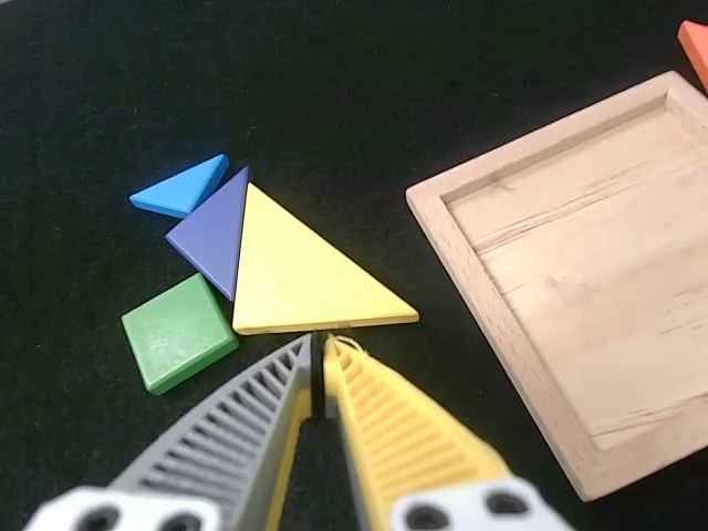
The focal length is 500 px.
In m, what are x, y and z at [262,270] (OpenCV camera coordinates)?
(-0.034, 0.001, 0.186)

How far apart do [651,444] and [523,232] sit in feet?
0.250

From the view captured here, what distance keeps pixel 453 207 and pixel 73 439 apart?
0.161 metres

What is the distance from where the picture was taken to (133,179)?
23.3 centimetres

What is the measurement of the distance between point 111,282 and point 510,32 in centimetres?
20.5

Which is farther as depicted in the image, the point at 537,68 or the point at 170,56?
the point at 170,56

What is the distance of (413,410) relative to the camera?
0.103m

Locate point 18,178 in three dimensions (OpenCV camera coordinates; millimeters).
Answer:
(-167, -44, 250)

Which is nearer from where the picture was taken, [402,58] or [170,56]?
[402,58]

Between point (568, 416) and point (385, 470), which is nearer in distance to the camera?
point (385, 470)

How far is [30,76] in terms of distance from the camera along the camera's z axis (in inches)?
11.33

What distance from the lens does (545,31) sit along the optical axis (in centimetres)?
22.1

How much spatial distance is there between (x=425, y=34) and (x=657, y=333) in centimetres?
16.5

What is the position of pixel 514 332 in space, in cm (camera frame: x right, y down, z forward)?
(5.1, 2.1, 15.9)

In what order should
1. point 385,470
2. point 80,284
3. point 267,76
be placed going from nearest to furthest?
point 385,470 < point 80,284 < point 267,76

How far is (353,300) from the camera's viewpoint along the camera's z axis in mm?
174

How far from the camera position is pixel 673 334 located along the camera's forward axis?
0.153 meters

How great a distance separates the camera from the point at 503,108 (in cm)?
20.7

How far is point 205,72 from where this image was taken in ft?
0.847

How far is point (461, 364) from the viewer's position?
6.44 inches

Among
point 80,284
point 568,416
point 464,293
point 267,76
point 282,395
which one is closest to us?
point 282,395

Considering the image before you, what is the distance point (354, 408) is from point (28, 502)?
0.140 meters

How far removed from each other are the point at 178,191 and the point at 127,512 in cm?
16.2
